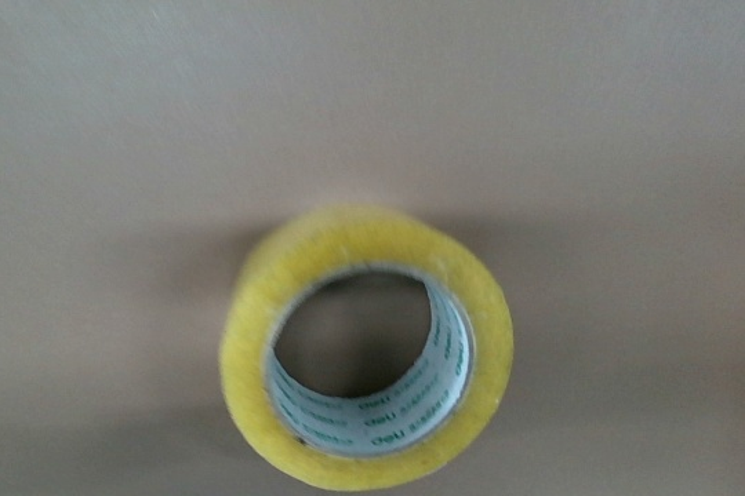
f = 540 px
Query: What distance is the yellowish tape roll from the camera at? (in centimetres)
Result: 22.8 cm.
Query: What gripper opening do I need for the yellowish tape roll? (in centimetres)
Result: 11.1 cm.
